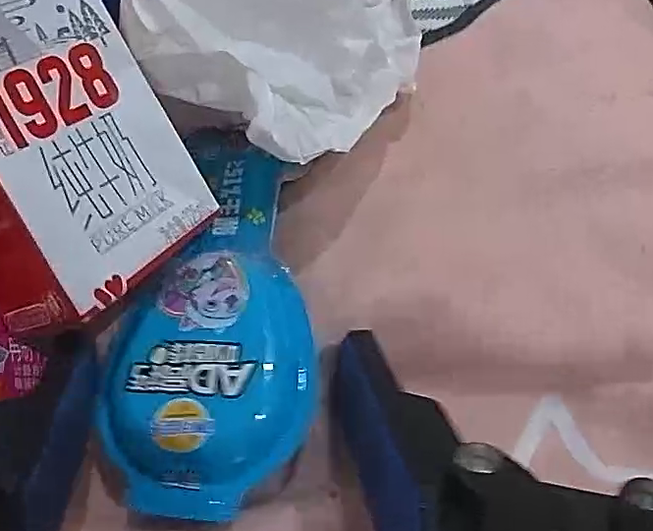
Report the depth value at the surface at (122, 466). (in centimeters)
It's 10.8 cm away.

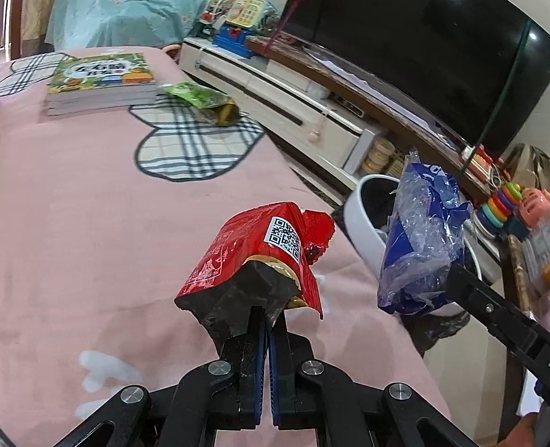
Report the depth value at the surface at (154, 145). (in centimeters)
It's 28.7 cm away.

